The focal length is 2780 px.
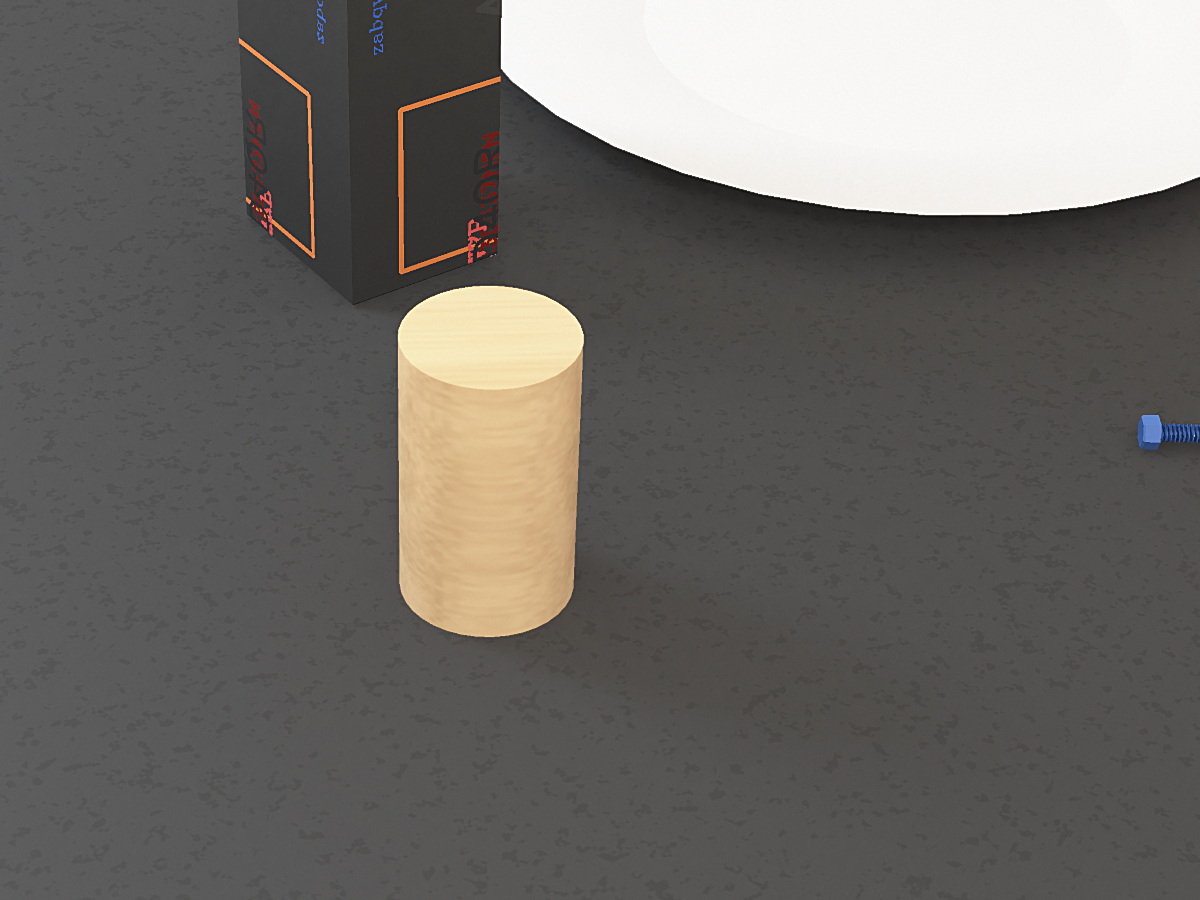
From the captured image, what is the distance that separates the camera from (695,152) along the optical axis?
646mm

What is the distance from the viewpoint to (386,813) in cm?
48.4

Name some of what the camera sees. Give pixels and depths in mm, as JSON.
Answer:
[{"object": "cylinder", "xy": [488, 458], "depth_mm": 498}]

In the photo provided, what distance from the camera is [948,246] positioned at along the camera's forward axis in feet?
2.105

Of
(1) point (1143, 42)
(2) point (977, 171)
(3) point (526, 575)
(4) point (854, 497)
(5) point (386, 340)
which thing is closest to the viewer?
(3) point (526, 575)

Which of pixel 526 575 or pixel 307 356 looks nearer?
pixel 526 575

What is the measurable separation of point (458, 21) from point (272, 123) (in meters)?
0.053

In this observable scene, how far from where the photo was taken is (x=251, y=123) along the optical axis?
0.622m

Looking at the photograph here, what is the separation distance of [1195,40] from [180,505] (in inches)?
12.01

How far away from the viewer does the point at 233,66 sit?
0.698 metres

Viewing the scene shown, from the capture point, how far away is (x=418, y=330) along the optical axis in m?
0.503

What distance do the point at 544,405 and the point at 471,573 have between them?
3.9 cm

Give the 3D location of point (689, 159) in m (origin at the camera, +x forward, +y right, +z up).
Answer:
(0.642, 0.021, 0.067)

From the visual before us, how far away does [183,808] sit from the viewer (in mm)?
483

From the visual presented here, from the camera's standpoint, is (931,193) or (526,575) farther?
(931,193)

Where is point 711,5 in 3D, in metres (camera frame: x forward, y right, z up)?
(0.726, 0.029, 0.116)

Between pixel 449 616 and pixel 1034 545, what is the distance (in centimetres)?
11.9

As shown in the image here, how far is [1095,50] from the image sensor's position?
714 millimetres
